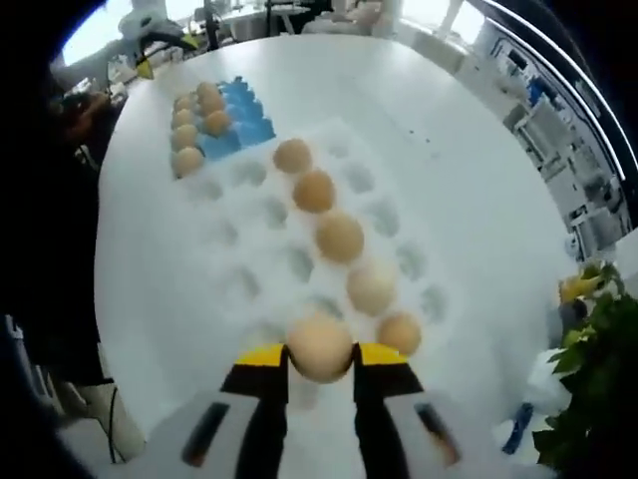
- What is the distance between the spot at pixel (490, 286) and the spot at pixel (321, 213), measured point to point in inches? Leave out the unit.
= 10.0
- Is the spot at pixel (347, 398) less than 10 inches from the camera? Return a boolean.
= true
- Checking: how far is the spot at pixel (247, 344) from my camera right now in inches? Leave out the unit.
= 6.1
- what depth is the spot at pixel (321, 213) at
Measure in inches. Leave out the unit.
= 7.6
